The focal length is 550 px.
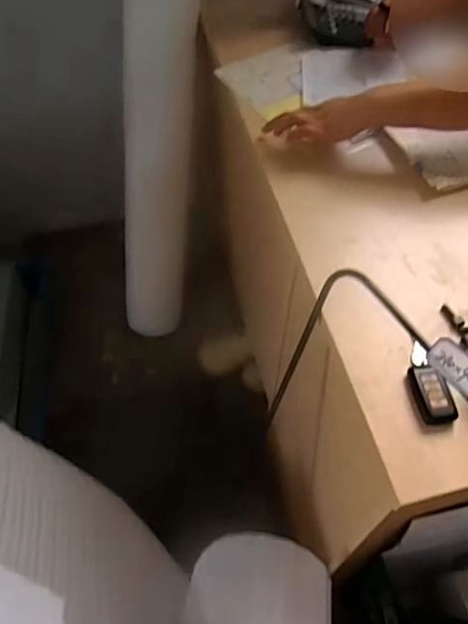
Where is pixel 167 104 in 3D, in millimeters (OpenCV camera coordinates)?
(-144, -447, 1191)

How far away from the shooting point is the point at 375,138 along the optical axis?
2.842 feet

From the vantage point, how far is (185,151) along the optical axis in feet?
4.167

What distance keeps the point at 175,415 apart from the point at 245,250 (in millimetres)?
469

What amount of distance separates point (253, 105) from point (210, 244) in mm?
537

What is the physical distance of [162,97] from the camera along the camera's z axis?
1.179 meters

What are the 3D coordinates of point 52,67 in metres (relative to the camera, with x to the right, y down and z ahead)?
(-0.521, -0.702, 1.597)

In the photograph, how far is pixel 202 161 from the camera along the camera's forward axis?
4.266ft

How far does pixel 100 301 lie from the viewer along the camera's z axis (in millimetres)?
1625

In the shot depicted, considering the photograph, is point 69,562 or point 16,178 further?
point 16,178

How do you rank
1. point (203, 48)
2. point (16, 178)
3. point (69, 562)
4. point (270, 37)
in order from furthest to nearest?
1. point (16, 178)
2. point (203, 48)
3. point (270, 37)
4. point (69, 562)

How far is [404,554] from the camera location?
33.42 inches

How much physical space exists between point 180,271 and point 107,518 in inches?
26.85

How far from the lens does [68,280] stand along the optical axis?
1581mm

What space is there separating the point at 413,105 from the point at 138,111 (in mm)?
614

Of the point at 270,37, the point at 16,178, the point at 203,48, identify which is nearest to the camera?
the point at 270,37

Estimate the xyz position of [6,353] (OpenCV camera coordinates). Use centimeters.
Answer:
(-44.8, 8.1, 111.0)

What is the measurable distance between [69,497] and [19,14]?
4.094 ft

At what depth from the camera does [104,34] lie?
1.614 meters

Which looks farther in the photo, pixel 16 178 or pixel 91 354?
pixel 16 178

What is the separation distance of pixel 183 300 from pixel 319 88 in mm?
760

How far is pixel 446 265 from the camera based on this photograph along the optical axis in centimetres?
74.5

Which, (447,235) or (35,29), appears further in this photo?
(35,29)
